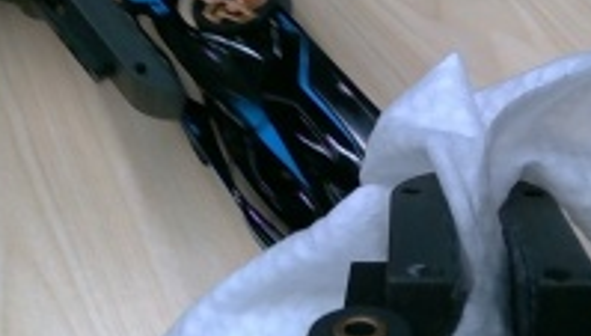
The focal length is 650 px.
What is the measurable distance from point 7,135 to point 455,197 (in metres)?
0.204

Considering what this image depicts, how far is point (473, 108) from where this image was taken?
0.301 feet

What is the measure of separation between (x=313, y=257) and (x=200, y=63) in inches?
3.56

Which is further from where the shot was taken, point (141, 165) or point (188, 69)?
point (141, 165)

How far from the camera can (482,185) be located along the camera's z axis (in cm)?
8.8

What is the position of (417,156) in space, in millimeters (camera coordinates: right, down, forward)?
(18, -2, 93)

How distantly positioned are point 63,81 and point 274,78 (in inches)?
4.92

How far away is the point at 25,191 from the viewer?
23.2 centimetres

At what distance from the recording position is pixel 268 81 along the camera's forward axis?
0.165 m

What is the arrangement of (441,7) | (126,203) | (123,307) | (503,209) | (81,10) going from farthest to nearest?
(441,7) > (126,203) > (123,307) > (81,10) > (503,209)

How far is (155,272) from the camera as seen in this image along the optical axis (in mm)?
203

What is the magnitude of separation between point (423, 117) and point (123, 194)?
0.151 m

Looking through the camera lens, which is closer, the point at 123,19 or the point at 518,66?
the point at 123,19

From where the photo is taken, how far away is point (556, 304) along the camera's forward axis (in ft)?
0.225

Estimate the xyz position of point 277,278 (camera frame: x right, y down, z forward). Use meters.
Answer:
(-0.002, 0.016, 0.096)

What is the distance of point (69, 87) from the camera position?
0.258 meters

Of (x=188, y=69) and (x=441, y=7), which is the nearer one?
(x=188, y=69)

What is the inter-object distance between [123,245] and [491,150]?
0.147 meters

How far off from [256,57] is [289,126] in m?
0.020

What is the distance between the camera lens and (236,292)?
97 millimetres

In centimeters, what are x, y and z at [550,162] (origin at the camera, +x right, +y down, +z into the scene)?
(4.0, -0.1, 9.6)

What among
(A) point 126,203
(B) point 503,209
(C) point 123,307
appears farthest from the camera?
(A) point 126,203

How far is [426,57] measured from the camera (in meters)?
0.235
